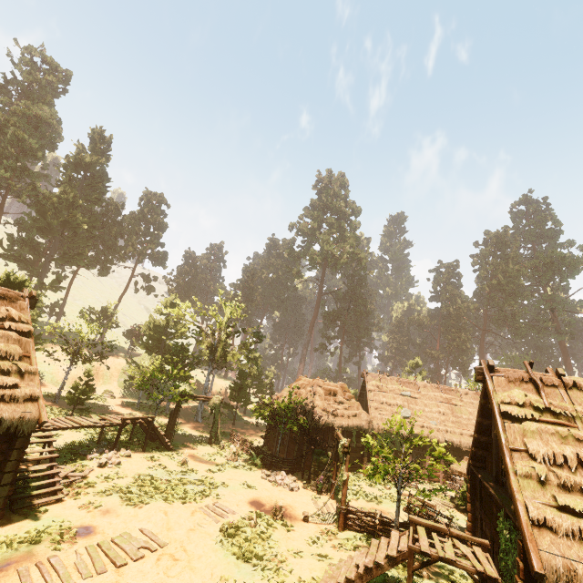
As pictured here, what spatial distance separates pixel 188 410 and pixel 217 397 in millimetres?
13345

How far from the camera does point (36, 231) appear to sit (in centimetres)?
3981

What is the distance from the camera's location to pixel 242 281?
207ft

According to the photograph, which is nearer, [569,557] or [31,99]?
[569,557]

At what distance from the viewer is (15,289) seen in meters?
20.5

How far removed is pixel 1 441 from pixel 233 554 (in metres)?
8.86

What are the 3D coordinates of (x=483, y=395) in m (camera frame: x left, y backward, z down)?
(-7.62, -11.58, 4.14)

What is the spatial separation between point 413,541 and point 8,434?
1416 centimetres

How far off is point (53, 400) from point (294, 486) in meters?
22.0

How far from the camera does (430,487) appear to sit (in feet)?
72.0

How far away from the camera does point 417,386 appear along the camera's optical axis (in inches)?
1142

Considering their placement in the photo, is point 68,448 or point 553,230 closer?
point 68,448

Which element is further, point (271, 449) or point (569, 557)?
point (271, 449)

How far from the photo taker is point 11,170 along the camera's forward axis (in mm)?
36344

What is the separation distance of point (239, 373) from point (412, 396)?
19372 millimetres

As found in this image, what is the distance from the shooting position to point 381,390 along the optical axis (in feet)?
92.1

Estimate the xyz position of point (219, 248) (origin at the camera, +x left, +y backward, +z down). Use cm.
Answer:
(1801, -7250, -1076)

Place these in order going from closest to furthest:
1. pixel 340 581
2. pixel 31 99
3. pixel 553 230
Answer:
pixel 340 581 < pixel 31 99 < pixel 553 230

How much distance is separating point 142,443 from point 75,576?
38.0 ft

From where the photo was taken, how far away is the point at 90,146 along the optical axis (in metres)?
45.0

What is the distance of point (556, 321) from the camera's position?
193ft

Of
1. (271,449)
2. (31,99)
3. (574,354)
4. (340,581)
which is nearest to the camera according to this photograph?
(340,581)

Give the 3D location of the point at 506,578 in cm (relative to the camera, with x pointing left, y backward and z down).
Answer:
(-594, -804, 793)
